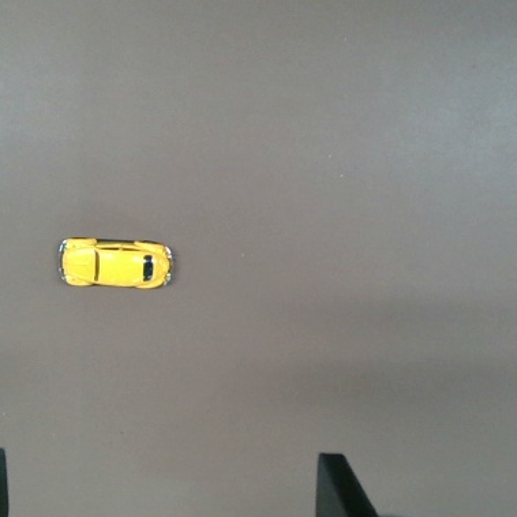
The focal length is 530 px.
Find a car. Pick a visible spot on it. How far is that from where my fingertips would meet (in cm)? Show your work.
Where the fingertips would meet: pixel (166, 464), depth ≈ 16.4 cm
Car: pixel (90, 262), depth ≈ 51.2 cm
Forward = object depth − fingertip depth = 51.2 − 16.4 = 34.8 cm
Right of the fingertips ≈ -9.6 cm
Down from the fingertips ≈ -6.9 cm
Straight-line distance = √(forward² + right² + down²) = √(34.8² + (-9.6)² + (-6.9)²) = 36.8 cm
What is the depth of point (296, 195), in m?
0.536
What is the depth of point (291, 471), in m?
0.586
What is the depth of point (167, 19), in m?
0.504
